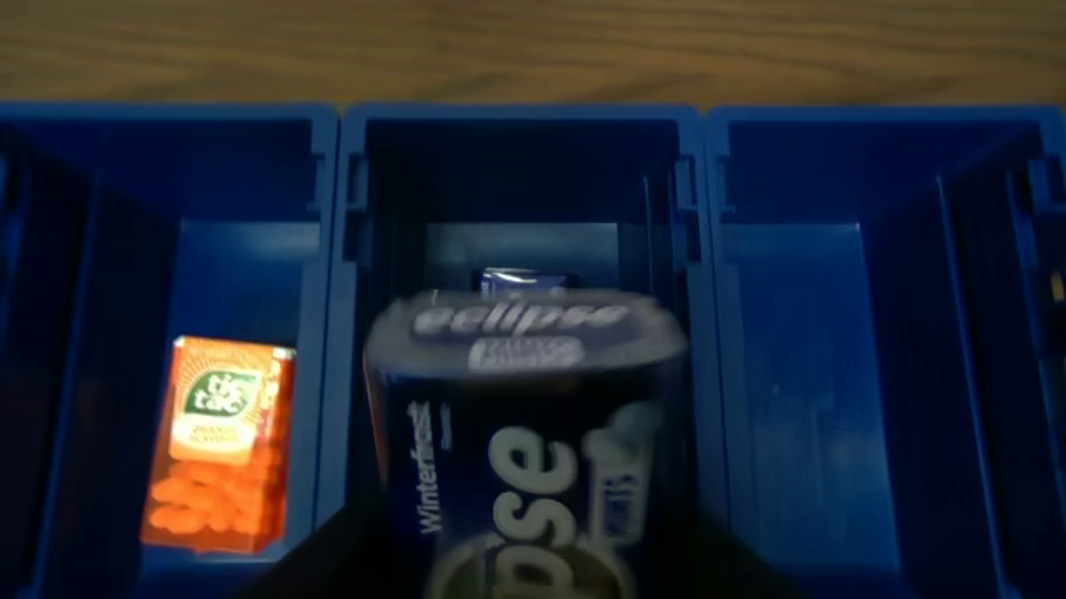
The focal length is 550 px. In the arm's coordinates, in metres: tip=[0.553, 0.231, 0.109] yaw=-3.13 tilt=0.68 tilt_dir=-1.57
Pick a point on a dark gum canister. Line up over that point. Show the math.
Dark gum canister: at (525, 435)
Going straight down, the gripper lands at: (531, 472)
Offset right in the image ~ -0.001 m
Offset up in the image ~ 0.008 m
Image right, in the arm's axes = (cos(yaw), sin(yaw)) = (cos(-3.13), sin(-3.13)) = (-1.000, -0.012)
Image up, in the arm's axes = (-sin(yaw), cos(yaw)) = (0.012, -1.000)
Move = offset right * image right + offset up * image up = -0.001 * (-1.000, -0.012) + 0.008 * (0.012, -1.000) = (0.001, -0.008) m
New position = tip + move = (0.553, 0.231) + (0.001, -0.008) = (0.554, 0.223) m
Distance to move = sqrt(0.001**2 + (-0.008)**2) = 0.008 m
Lined up to begin with (within 0.02 m)? 0.008 < 0.02, so yes
